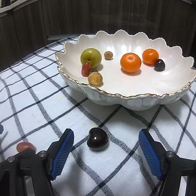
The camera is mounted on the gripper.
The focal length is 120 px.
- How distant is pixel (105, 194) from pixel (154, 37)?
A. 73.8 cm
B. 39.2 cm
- A
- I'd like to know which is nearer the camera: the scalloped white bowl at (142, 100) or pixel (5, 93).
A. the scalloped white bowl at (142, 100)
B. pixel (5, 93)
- A
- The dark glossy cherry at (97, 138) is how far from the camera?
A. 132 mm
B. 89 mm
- A
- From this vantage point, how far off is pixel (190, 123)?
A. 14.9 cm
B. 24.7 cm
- A
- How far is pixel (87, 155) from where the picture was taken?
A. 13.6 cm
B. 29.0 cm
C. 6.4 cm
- A
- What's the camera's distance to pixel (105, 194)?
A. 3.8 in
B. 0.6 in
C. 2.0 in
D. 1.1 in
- A
